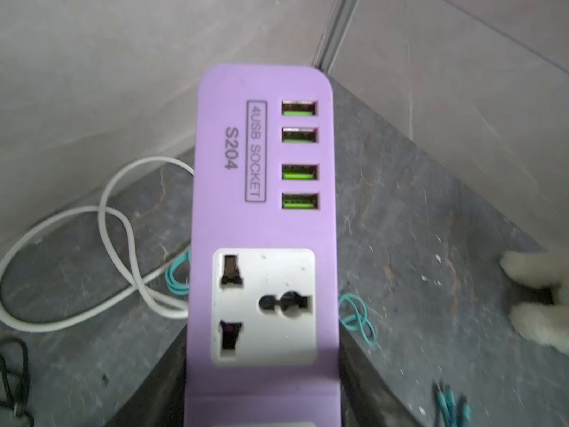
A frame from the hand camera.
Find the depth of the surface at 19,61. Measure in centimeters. 17.5 centimeters.
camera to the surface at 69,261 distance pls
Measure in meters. 0.260 meters, roughly.
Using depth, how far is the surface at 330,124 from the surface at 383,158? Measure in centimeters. Roughly 42.0 centimeters.
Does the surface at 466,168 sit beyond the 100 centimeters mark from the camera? No.
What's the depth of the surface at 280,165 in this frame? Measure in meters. The surface at 280,165 sits about 0.081 meters away.
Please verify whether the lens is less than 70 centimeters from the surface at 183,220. Yes.
